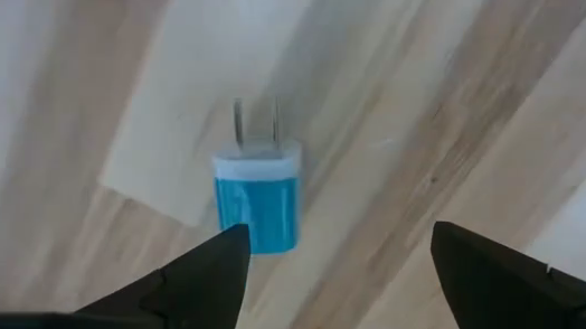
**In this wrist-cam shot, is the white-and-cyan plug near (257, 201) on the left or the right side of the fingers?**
I'd say left.

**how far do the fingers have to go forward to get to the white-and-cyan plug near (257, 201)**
Approximately 11 mm.

